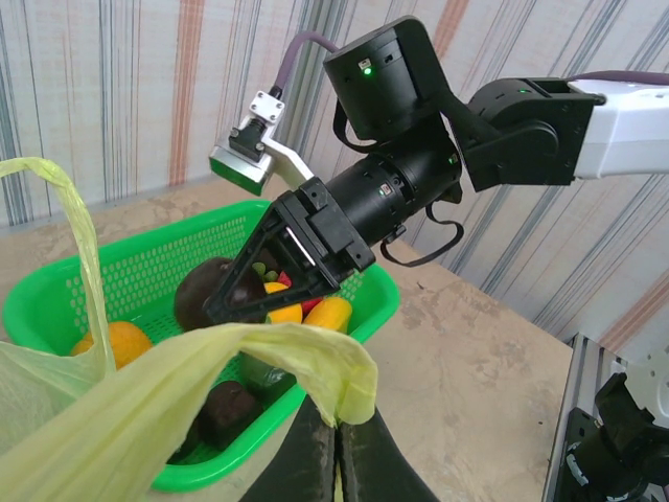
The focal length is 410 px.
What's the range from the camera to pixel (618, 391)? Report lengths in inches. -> 18
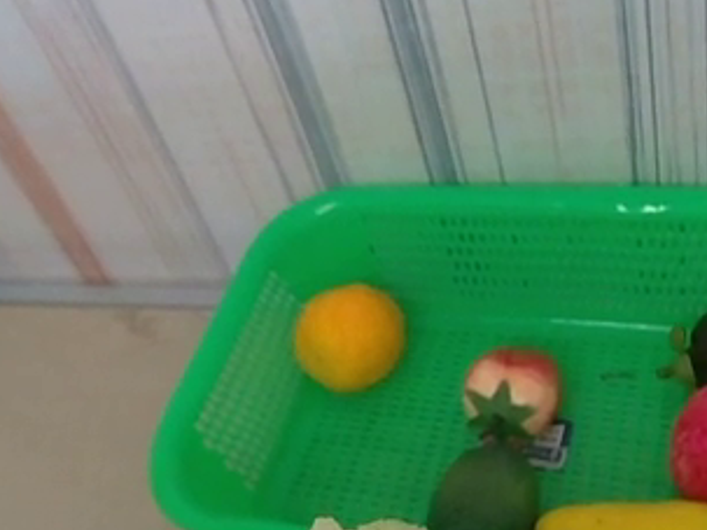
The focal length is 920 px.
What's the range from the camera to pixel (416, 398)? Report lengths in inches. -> 24
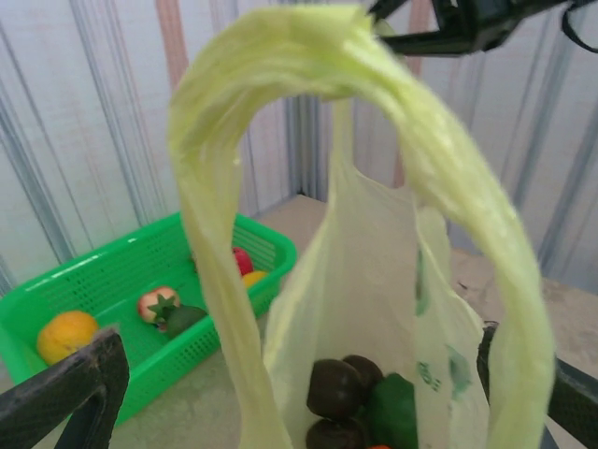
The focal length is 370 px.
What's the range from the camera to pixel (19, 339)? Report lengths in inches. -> 18
